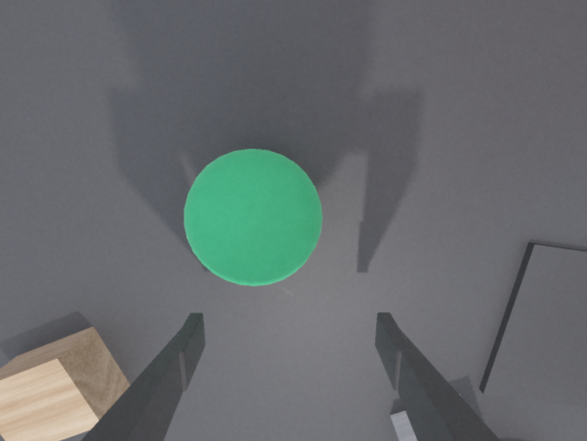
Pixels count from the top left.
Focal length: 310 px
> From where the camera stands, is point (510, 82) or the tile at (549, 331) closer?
point (510, 82)
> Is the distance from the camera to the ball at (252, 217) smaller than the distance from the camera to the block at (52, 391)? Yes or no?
yes
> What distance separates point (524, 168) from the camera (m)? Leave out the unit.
0.147
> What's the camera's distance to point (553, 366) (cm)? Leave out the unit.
16.6
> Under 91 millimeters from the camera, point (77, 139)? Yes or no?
no
